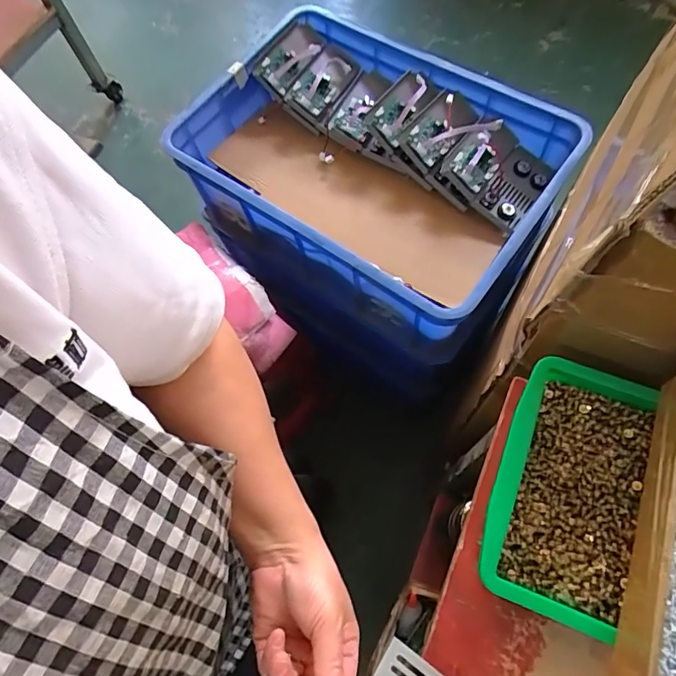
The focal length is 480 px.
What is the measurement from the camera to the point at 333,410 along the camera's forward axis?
1.140 meters

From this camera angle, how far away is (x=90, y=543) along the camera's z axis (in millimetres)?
182

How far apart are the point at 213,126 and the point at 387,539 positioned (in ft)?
3.219

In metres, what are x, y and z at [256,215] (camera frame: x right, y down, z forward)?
(-0.140, -0.212, 0.827)

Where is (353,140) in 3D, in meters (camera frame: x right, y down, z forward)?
(0.029, -0.367, 0.886)

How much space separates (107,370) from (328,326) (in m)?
0.835

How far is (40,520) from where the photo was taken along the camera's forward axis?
0.166 metres

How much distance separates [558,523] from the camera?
0.357 meters

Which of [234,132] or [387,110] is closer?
[387,110]

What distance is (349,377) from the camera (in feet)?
3.605

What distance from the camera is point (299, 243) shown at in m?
0.822

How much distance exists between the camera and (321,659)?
0.299 metres

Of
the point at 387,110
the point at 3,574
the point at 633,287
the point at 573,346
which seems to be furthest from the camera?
the point at 387,110

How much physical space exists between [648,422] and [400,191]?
0.616 m

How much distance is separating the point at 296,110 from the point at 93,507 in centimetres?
90.2

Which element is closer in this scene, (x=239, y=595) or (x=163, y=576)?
(x=163, y=576)

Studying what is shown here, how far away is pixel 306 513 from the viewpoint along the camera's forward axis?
1.151 feet

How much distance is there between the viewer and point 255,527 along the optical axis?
33.5cm

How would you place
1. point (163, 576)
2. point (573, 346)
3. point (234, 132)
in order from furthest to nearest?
point (234, 132) → point (573, 346) → point (163, 576)

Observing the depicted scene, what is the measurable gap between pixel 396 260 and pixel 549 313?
48.2cm

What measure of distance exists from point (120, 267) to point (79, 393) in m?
0.069

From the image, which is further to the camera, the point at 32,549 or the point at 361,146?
the point at 361,146

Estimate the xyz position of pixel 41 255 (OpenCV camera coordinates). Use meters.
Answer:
(-0.111, -0.031, 0.179)
